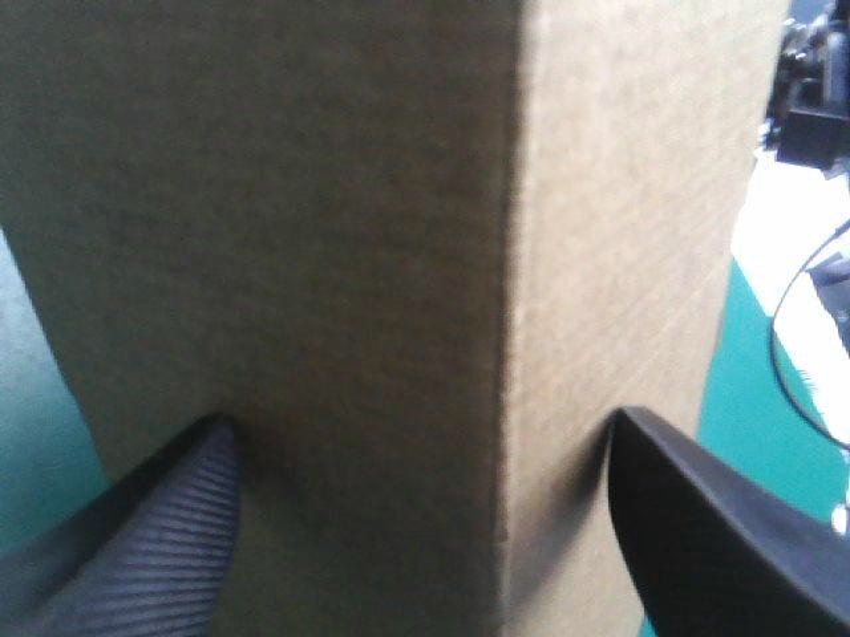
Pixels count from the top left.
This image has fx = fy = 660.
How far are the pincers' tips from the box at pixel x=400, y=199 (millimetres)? roughly 59 millimetres
